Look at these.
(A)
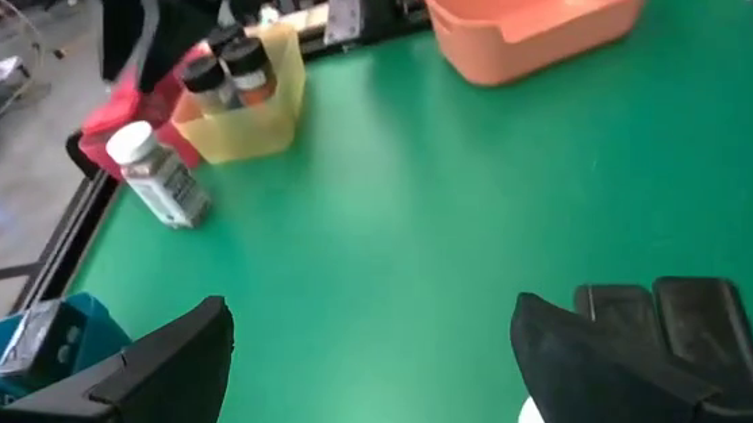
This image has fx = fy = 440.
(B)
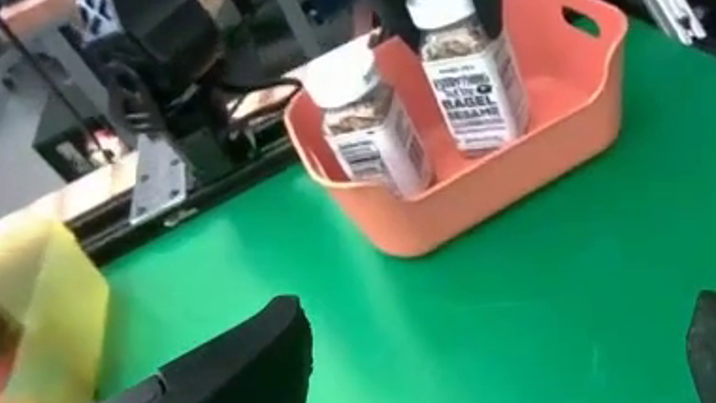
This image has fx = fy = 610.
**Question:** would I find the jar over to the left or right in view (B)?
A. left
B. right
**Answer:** B

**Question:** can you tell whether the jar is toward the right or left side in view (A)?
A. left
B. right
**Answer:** A

